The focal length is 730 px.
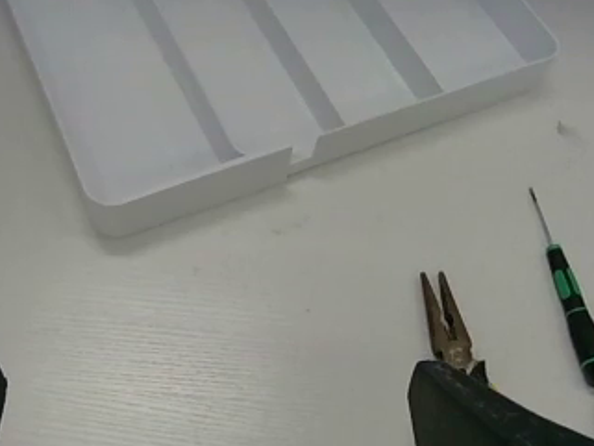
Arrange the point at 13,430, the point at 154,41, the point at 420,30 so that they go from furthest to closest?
the point at 420,30 > the point at 154,41 > the point at 13,430

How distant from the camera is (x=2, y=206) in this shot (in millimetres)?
470

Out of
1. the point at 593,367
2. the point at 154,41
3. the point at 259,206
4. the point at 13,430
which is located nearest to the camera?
the point at 13,430

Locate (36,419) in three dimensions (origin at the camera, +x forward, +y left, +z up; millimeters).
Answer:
(402, 152, -114)

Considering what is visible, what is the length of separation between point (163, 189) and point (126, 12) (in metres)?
0.19

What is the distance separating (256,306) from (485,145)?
0.699ft

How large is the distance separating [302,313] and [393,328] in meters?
0.06

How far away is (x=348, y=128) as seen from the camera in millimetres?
492

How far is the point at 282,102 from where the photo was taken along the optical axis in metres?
0.54

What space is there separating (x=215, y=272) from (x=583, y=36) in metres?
0.36

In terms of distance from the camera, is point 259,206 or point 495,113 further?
point 495,113

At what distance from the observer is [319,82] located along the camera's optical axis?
547 mm

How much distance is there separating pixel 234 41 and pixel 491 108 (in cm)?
19.9

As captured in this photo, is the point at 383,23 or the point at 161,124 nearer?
the point at 161,124

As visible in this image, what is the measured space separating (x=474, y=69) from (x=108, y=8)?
0.28 m

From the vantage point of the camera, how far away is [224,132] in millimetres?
514

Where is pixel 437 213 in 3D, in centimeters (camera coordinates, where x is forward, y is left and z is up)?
(50.8, -9.5, 0.5)

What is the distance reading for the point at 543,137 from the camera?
0.55m

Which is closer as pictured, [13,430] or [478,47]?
[13,430]

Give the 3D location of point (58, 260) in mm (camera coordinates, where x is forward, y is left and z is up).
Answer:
(455, 154, -24)

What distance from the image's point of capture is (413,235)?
49.7 cm

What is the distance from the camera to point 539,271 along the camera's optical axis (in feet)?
1.62

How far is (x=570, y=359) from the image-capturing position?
0.46m
